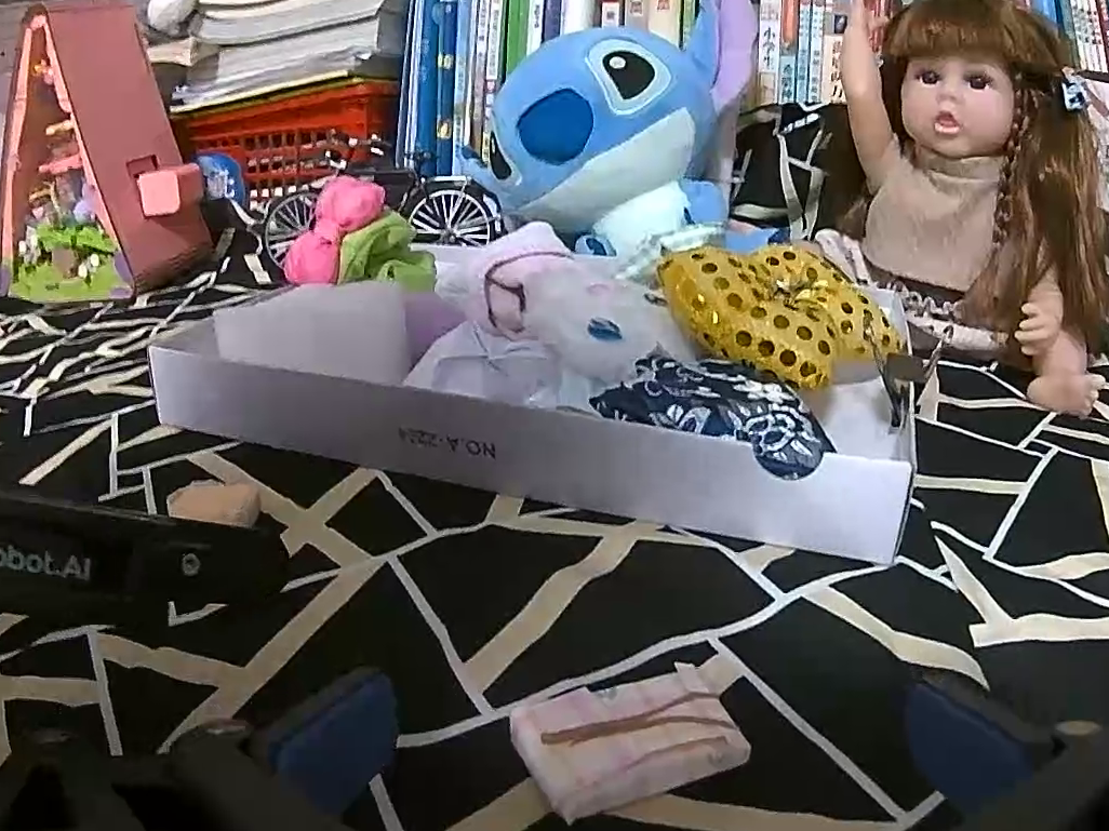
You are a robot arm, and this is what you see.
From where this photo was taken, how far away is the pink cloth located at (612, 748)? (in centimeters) 16
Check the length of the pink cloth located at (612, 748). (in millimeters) 43
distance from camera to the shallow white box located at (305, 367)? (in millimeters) 289
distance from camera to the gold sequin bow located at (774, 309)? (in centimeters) 30
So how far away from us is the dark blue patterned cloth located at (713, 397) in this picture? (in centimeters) 26
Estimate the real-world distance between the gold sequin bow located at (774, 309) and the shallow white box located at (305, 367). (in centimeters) 18
